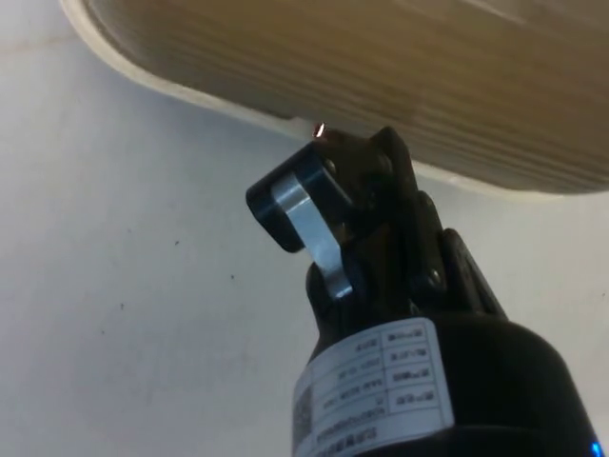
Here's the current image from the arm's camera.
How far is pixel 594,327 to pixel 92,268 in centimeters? 47cm.
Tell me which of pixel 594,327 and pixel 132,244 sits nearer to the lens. Pixel 132,244.
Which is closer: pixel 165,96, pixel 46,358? Pixel 165,96.
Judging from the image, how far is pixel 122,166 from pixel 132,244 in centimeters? 7cm.
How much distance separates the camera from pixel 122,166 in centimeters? 46cm.
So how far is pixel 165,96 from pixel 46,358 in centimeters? 27cm.
